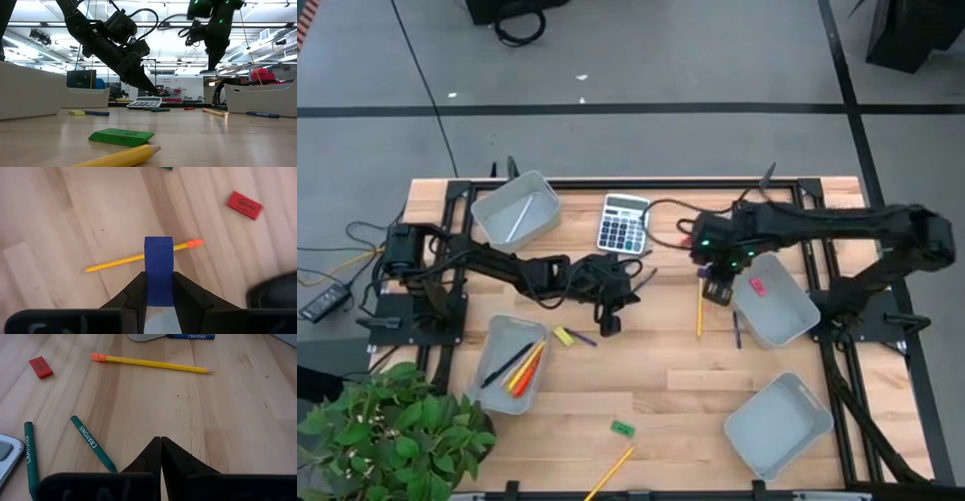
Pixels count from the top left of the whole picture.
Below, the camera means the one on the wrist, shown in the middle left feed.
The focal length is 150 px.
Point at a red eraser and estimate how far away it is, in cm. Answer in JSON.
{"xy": [244, 204], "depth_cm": 20.6}
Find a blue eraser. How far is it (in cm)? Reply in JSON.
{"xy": [158, 260], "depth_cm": 10.2}
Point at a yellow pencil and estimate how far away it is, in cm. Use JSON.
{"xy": [134, 259], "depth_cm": 22.5}
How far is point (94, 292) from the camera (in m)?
0.238
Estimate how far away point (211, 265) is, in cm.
22.4
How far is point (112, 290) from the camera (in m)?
0.236
